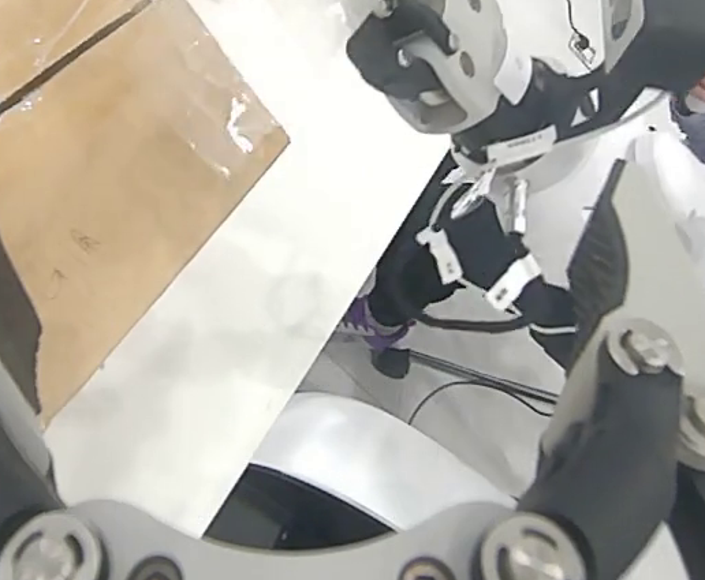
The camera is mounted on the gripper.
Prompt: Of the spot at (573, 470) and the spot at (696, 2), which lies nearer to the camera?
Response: The spot at (573, 470)

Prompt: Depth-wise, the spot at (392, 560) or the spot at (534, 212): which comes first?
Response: The spot at (392, 560)

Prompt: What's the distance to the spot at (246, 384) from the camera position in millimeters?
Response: 534 millimetres

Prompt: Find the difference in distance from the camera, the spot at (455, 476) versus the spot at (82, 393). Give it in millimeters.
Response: 529 millimetres

